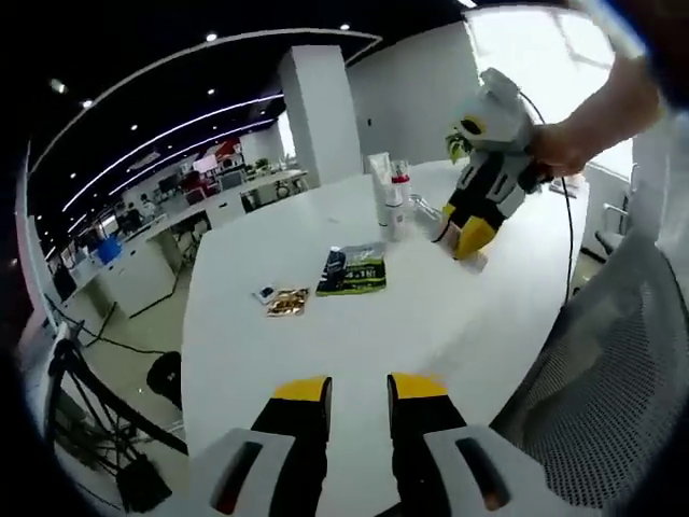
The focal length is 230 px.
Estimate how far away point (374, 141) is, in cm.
324.4
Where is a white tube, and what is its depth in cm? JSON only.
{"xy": [380, 185], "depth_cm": 43.0}
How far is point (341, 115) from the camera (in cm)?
243.3
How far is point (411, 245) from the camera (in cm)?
45.5
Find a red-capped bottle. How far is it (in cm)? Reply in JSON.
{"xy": [398, 203], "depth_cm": 43.3}
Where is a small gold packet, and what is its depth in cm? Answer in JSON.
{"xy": [287, 302], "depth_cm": 35.9}
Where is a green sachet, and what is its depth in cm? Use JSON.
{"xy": [354, 269], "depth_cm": 40.2}
